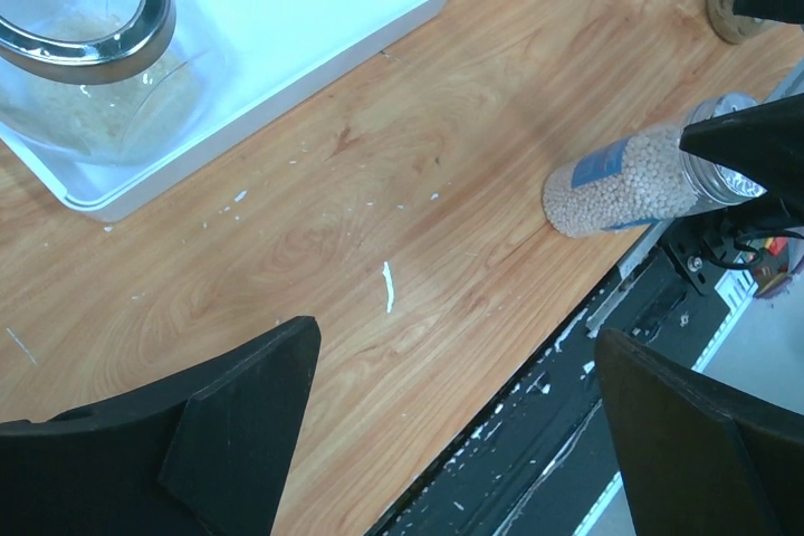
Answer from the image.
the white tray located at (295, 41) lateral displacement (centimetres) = left 11
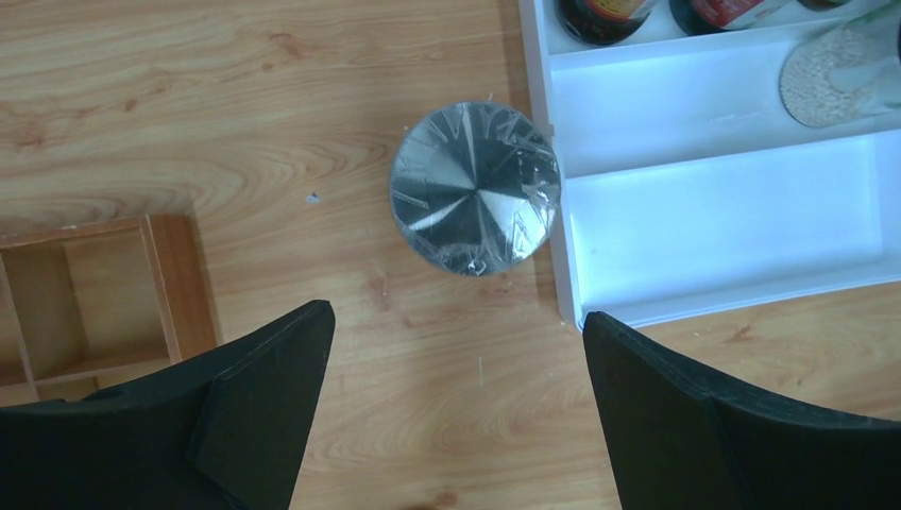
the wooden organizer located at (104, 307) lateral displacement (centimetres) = left 25
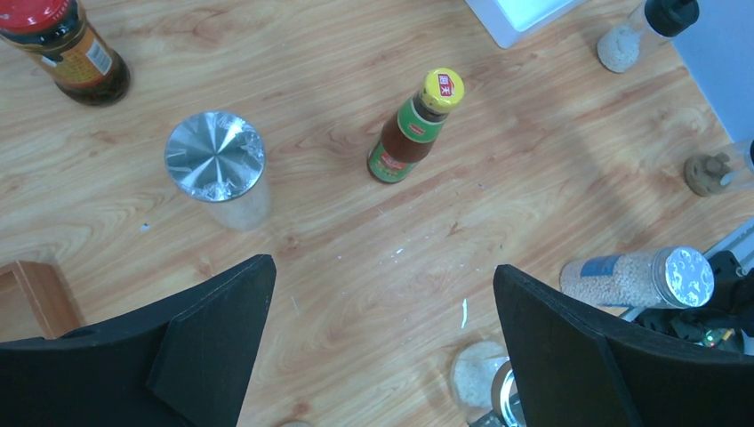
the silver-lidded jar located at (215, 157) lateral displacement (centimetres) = left 12
